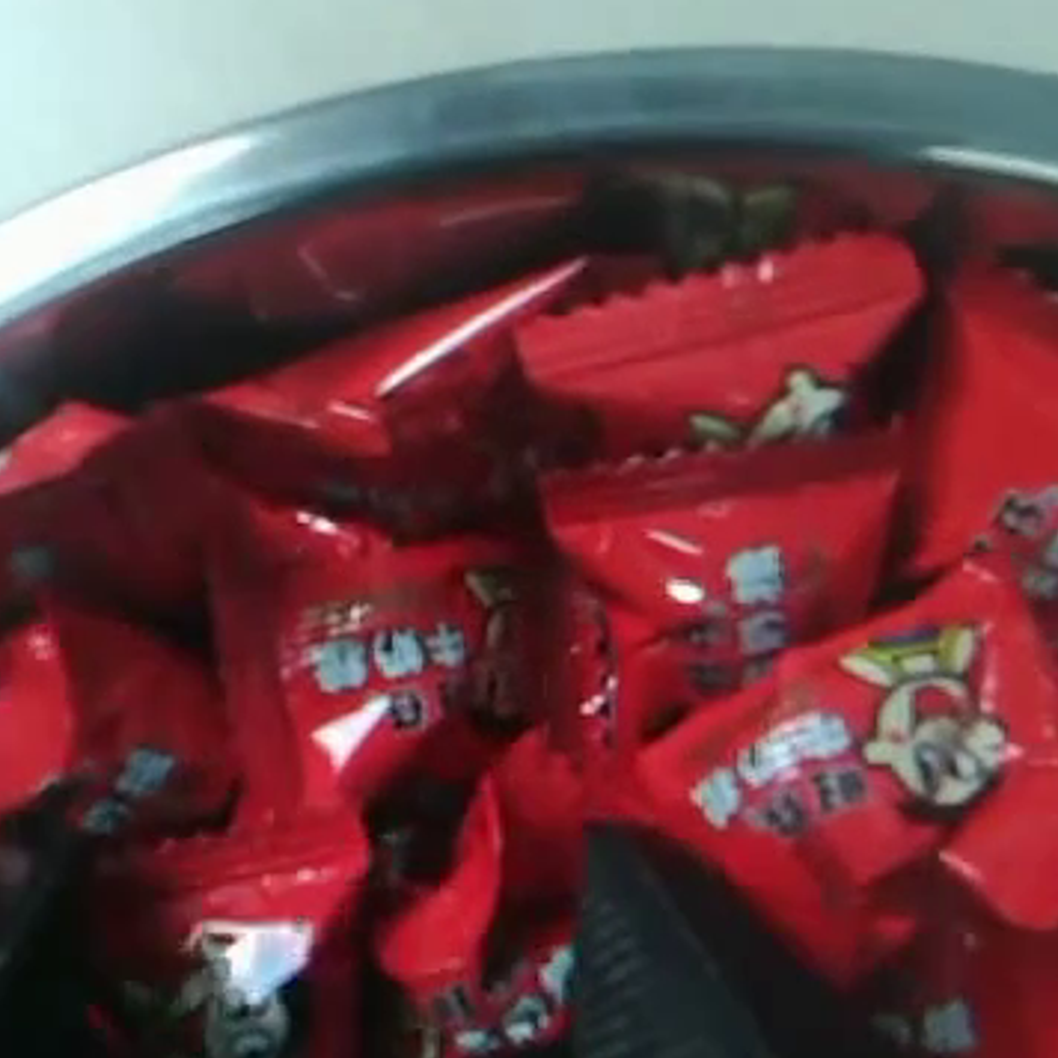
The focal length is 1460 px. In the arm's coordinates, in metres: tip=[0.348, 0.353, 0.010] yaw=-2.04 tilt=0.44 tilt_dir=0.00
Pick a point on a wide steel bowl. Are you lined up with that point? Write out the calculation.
Wide steel bowl: pixel (117, 289)
Going straight down, the gripper lands at: (333, 929)
Gap right in the image ≈ -0.018 m
Gap up in the image ≈ 0.051 m
Image right, in the arm's axes = (cos(yaw), sin(yaw)) = (cos(-2.04), sin(-2.04)) = (-0.452, -0.892)
Image up, in the arm's axes = (-sin(yaw), cos(yaw)) = (0.892, -0.452)
Move = gap right × image right + gap up × image up = -0.018 × (-0.452, -0.892) + 0.051 × (0.892, -0.452) = (0.054, -0.007) m
Target = tip + move = (0.348, 0.353) + (0.054, -0.007) = (0.402, 0.346) m
Distance to move = √(0.054² + (-0.007)²) = 0.054 m
Lined up (within 0.02 m)? 0.054 ≥ 0.02, so no
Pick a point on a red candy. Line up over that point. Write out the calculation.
Red candy: pixel (1047, 479)
Going straight down, the gripper lands at: (333, 929)
Gap right in the image ≈ 0.055 m
Gap up in the image ≈ 0.037 m
Image right, in the arm's axes = (cos(yaw), sin(yaw)) = (cos(-2.04), sin(-2.04)) = (-0.452, -0.892)
Image up, in the arm's axes = (-sin(yaw), cos(yaw)) = (0.892, -0.452)
Move = gap right × image right + gap up × image up = 0.055 × (-0.452, -0.892) + 0.037 × (0.892, -0.452) = (0.008, -0.066) m
Target = tip + move = (0.348, 0.353) + (0.008, -0.066) = (0.356, 0.287) m
Distance to move = √(0.008² + (-0.066)²) = 0.066 m
Lined up to begin with (within 0.02 m)? 0.066 ≥ 0.02, so no
